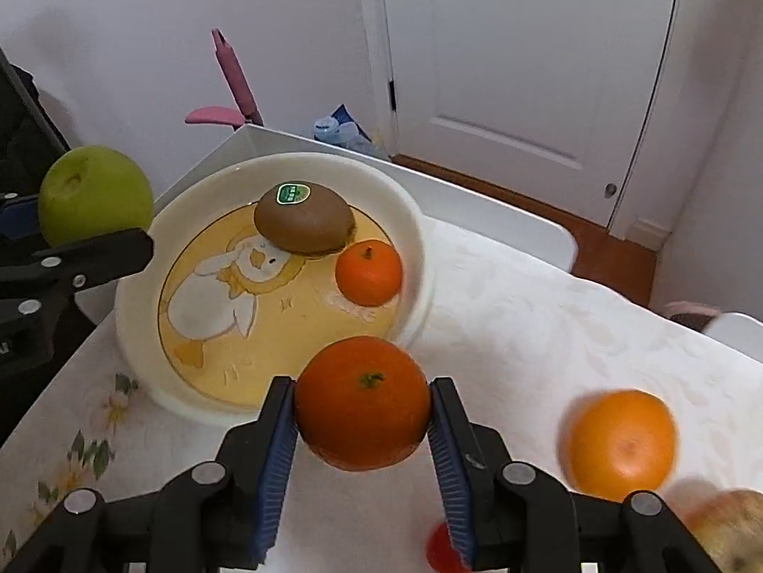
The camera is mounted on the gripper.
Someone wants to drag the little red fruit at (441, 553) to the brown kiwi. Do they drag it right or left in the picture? Left.
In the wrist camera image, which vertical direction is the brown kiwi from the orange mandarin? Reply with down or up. Up.
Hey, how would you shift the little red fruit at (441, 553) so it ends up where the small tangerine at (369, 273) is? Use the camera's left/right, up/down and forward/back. Left by 3.0 cm, up by 12.1 cm, forward by 8.0 cm.
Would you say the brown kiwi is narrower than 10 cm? Yep.
